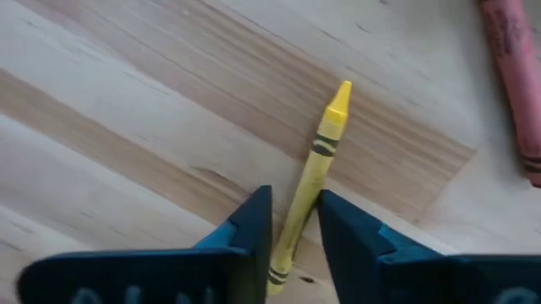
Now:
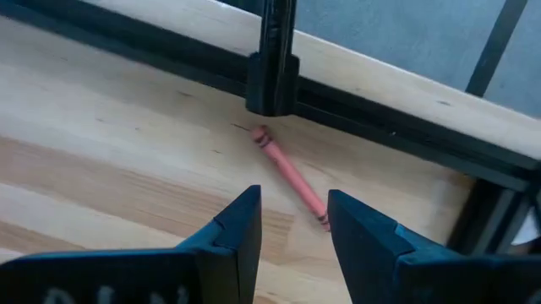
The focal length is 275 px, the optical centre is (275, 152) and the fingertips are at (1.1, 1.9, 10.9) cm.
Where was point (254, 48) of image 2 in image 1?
out of view
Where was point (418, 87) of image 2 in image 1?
out of view
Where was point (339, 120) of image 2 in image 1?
out of view
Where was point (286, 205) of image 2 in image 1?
[469, 132]
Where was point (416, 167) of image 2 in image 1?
out of view
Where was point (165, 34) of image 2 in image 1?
out of view
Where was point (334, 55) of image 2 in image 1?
out of view
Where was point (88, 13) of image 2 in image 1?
out of view
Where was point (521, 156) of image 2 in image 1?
out of view
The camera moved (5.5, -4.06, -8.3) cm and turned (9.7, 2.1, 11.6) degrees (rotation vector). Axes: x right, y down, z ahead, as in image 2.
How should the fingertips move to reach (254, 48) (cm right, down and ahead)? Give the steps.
Same point in image 1: out of view, so can't triangulate
Estimated depth ≈ 14.2 cm
Right of the camera = (x - centre x) * depth / focal length = (254 - 275) * 14.2 / 275 = -1.1 cm
Down from the camera = (y - centre y) * depth / focal length = (48 - 152) * 14.2 / 275 = -5.4 cm
Offset = (right, down, depth) - fingertips = (-1.1, -5.4, 14.2) - (1.1, 1.9, 10.9) = (-2.2, -7.3, 3.3) cm
Is that point where the fingertips would close? no
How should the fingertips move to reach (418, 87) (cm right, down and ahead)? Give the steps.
Same point in image 1: out of view, so can't triangulate
Estimated depth ≈ 15.2 cm
Right of the camera = (x - centre x) * depth / focal length = (418 - 275) * 15.2 / 275 = 7.9 cm
Down from the camera = (y - centre y) * depth / focal length = (87 - 152) * 15.2 / 275 = -3.6 cm
Offset = (right, down, depth) - fingertips = (7.9, -3.6, 15.2) - (1.1, 1.9, 10.9) = (6.8, -5.5, 4.3) cm
Is that point where the fingertips would close? no
